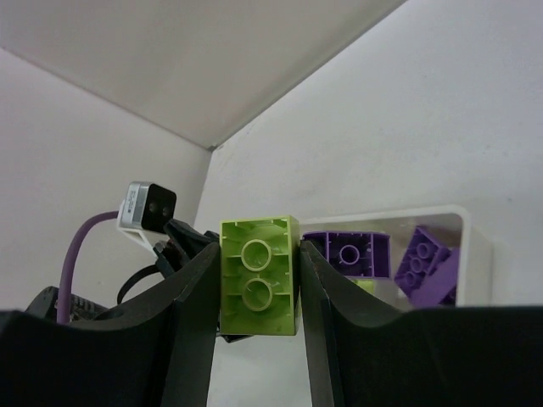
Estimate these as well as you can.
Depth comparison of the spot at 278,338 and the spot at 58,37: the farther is the spot at 58,37.
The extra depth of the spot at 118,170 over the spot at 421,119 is 487 mm.
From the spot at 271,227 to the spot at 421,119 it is 317 mm.
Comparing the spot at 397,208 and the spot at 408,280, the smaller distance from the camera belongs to the spot at 408,280.
